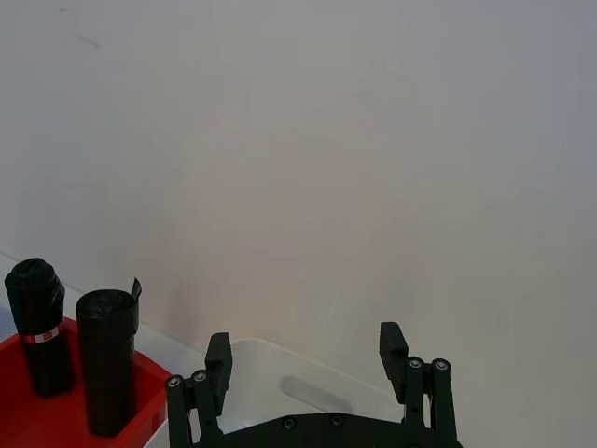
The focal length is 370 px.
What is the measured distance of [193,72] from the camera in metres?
0.34

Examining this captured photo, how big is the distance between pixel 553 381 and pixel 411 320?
0.431 ft

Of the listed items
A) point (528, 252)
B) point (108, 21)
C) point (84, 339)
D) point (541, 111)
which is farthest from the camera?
point (108, 21)

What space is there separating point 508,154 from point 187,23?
0.965ft

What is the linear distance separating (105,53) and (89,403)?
1.152ft

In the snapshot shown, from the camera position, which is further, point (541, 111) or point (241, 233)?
point (241, 233)

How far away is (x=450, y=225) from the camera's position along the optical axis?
31.0 centimetres

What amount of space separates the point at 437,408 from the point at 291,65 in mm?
275

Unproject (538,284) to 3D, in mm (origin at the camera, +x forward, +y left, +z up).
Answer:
(300, -200, -49)

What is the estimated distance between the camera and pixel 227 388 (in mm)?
149

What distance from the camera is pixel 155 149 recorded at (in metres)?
0.40

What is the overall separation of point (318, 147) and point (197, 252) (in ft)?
0.65

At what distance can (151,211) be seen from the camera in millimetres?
432

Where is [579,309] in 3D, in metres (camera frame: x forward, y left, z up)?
(0.296, -0.231, -0.069)

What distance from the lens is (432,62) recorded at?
26.9 centimetres

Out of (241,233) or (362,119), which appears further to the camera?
(241,233)

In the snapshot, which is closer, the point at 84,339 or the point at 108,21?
the point at 84,339

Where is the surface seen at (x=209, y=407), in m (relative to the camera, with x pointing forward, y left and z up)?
(0.129, 0.031, -0.065)

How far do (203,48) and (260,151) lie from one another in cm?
10.6

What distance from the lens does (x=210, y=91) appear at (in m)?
0.35

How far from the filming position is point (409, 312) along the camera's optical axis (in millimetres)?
357

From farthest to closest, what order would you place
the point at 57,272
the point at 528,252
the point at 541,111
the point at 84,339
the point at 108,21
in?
the point at 57,272 → the point at 108,21 → the point at 84,339 → the point at 528,252 → the point at 541,111

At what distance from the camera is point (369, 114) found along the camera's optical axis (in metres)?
0.30
